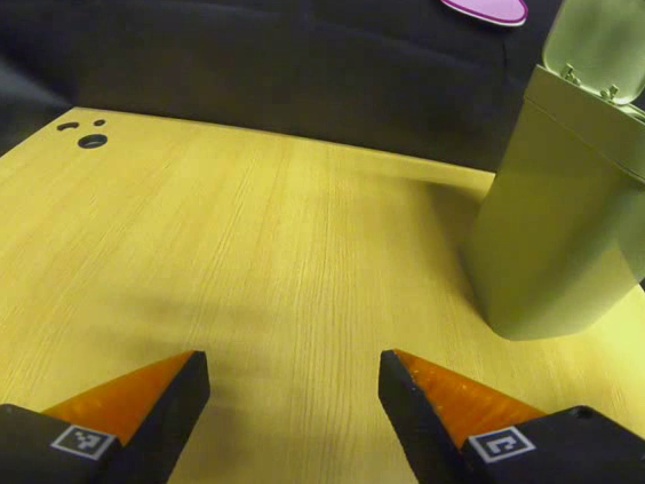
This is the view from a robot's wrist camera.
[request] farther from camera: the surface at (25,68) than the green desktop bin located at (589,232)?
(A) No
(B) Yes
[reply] (B)
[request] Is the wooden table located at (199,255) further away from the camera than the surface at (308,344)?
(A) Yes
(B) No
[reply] (A)
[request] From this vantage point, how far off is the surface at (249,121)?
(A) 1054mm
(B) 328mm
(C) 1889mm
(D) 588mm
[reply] (D)
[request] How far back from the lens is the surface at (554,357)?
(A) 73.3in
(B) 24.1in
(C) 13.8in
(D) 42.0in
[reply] (C)
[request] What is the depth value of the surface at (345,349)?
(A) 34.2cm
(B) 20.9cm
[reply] (A)
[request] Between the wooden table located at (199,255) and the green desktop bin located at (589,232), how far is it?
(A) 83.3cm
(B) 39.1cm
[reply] (B)
